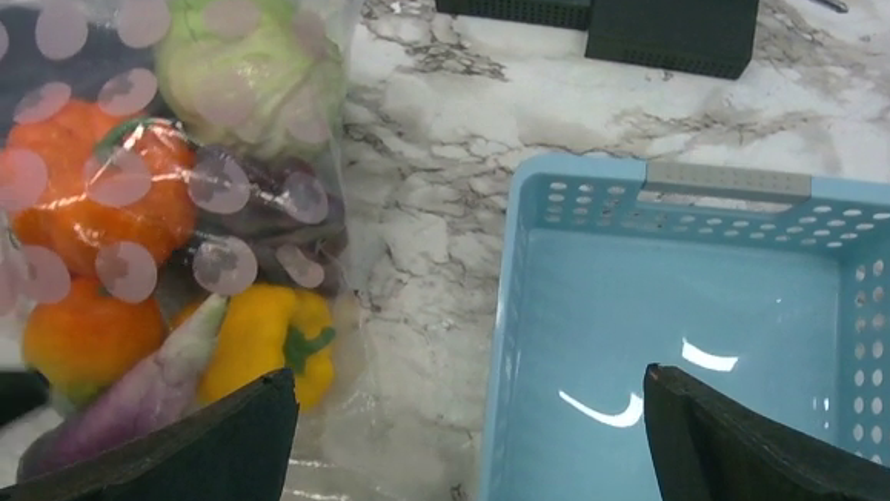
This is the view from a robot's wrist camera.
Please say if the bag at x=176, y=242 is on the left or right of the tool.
left
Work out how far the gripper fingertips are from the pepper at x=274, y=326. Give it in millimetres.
183
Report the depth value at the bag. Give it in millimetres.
260
